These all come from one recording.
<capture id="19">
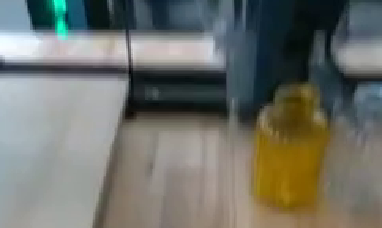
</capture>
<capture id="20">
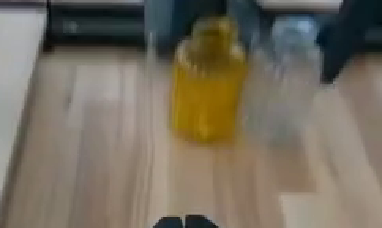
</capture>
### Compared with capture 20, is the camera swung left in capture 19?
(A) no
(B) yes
B

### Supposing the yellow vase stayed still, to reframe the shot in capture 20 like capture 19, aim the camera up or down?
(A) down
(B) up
B

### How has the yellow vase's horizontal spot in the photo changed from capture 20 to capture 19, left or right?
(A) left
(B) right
B

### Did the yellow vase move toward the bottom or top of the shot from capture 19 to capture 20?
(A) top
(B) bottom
A

